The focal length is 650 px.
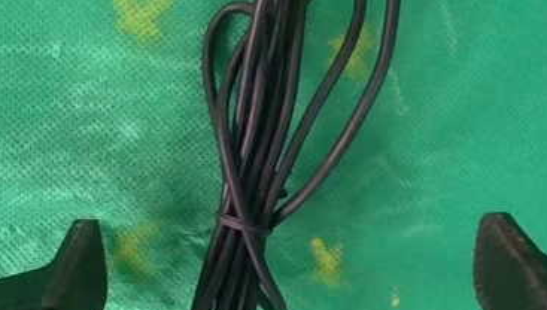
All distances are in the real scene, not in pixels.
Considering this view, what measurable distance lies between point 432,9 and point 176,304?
105mm

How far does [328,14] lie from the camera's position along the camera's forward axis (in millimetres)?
172

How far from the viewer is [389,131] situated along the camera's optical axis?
0.180 metres

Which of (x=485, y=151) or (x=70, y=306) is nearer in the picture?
(x=70, y=306)

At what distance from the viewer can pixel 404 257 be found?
18.7cm

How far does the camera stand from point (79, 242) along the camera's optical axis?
132 mm

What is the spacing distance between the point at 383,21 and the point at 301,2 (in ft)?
0.078

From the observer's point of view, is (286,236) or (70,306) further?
(286,236)

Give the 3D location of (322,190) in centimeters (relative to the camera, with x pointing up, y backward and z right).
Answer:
(-1.0, -17.8, 1.3)

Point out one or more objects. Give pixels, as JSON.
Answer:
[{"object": "mouse cord", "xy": [254, 215]}]

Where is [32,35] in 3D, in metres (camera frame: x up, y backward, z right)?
(0.028, -0.155, -0.057)

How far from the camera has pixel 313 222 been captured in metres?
0.179

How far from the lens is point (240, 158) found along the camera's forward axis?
6.19 inches

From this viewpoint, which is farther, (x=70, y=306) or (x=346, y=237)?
(x=346, y=237)

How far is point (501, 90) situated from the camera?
0.613ft

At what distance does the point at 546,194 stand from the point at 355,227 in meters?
0.060

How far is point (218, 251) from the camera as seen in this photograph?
15.9cm
